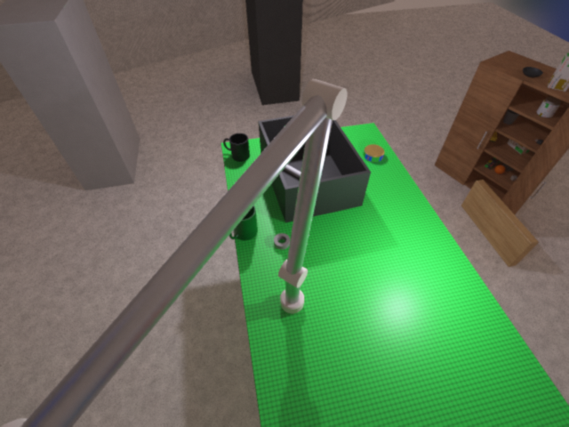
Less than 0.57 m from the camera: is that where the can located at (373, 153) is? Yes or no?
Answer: no
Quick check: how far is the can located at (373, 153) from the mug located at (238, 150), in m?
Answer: 0.57 m
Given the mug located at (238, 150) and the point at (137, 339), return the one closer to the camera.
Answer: the point at (137, 339)
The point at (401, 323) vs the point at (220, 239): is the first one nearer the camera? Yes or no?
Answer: no
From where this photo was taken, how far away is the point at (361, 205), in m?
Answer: 1.22 m
